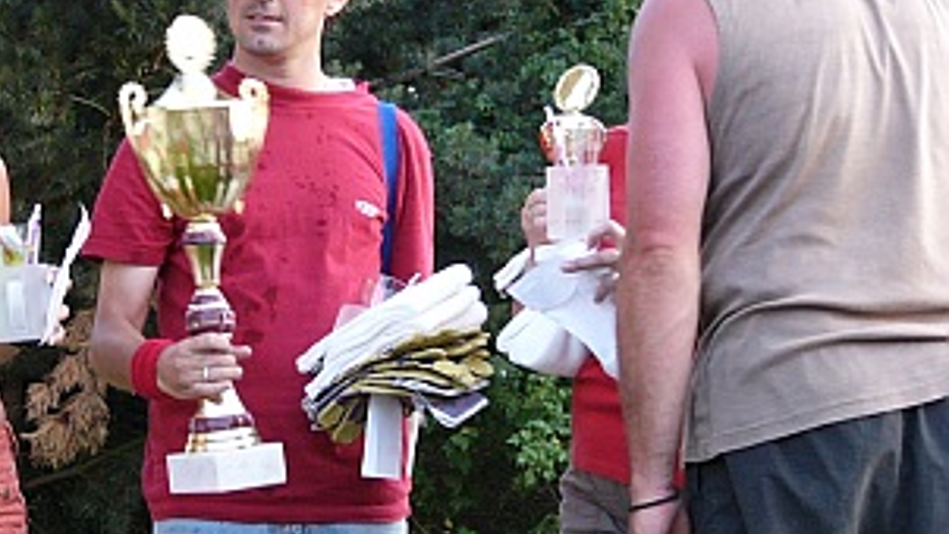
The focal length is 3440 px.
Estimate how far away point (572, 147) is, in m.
4.508
